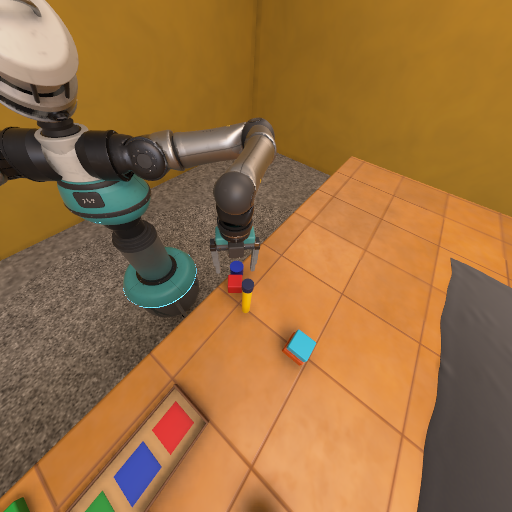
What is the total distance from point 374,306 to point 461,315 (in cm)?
26.0

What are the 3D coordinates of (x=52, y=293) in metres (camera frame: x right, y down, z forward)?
(-1.358, 0.250, 1.232)

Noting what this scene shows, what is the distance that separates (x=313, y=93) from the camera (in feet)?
6.46

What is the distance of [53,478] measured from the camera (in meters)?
0.31

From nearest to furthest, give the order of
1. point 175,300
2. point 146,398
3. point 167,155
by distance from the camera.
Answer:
point 146,398
point 167,155
point 175,300

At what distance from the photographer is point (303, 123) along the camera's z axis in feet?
7.24

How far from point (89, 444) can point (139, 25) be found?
2194 millimetres

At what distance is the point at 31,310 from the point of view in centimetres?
116.0

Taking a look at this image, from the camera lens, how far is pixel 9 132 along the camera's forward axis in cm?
41.0

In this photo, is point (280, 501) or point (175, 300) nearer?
point (280, 501)

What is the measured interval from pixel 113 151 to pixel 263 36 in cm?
256.9

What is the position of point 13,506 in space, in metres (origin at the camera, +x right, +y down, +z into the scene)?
(-0.369, 0.381, 0.281)

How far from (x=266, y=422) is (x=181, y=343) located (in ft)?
0.81

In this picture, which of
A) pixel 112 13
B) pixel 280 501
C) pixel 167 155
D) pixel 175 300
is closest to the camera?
pixel 280 501

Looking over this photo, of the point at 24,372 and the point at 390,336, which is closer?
the point at 390,336

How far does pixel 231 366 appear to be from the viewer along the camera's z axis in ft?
1.39

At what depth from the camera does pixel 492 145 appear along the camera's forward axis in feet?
4.83

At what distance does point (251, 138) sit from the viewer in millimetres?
394

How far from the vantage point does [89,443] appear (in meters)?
0.34

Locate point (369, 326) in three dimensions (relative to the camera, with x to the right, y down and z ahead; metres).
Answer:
(0.310, 0.193, 0.504)

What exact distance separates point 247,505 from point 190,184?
223.9 centimetres

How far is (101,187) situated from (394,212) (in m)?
1.07
